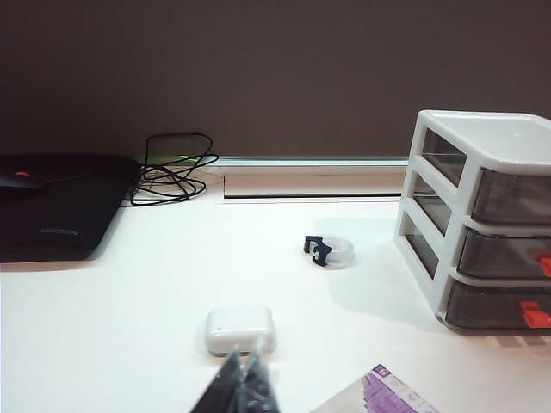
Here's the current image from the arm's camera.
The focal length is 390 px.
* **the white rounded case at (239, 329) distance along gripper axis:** 15 centimetres
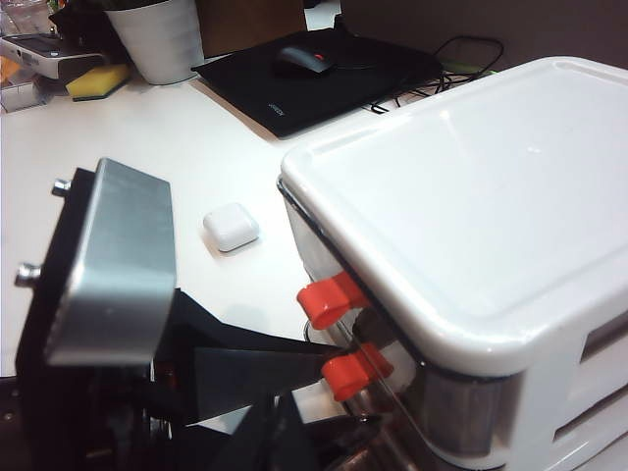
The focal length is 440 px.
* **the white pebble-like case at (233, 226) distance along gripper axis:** 29 centimetres
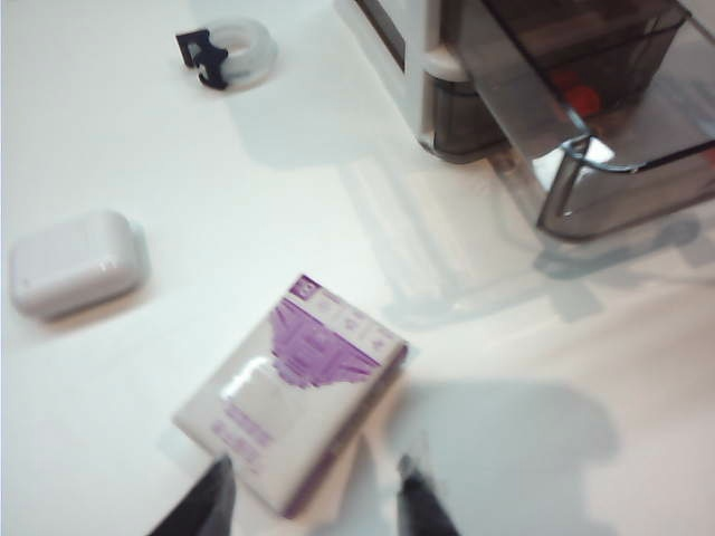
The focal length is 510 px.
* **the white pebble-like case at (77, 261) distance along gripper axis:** 14 centimetres
